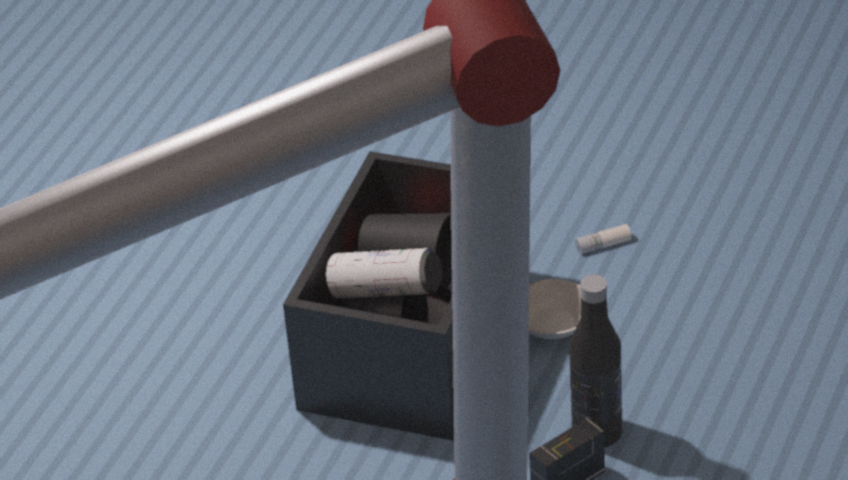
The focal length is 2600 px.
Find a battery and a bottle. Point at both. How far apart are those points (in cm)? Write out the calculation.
Battery: at (603, 239), depth ~ 331.9 cm
Bottle: at (596, 363), depth ~ 296.7 cm
Difference across the image ~ 14.5 cm
Depth difference = 331.9 - 296.7 = 35.2 cm
Straight-line distance = sqrt(difference across the image**2 + depth difference**2) = sqrt(14.5**2 + 35.2**2) = 38.1 cm
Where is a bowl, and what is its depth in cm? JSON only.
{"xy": [554, 308], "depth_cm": 324.3}
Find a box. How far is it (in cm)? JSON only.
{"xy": [570, 455], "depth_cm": 296.1}
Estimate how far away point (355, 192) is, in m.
3.18
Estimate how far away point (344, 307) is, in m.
3.12
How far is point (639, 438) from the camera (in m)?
3.06
